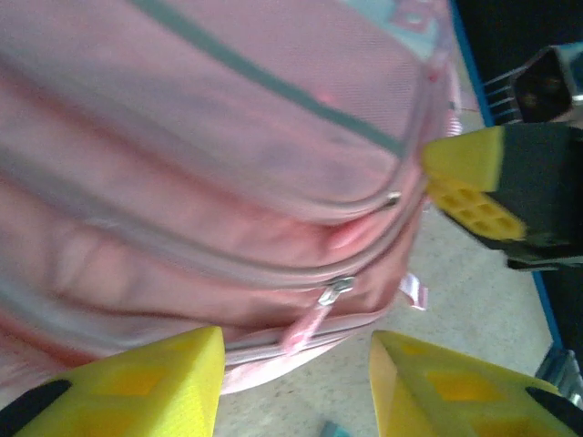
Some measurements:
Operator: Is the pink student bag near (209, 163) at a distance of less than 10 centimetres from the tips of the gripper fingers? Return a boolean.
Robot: True
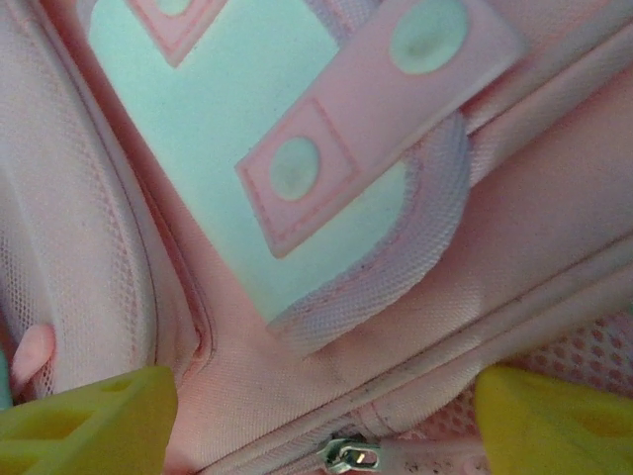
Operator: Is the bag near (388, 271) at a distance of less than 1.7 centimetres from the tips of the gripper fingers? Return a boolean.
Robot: False
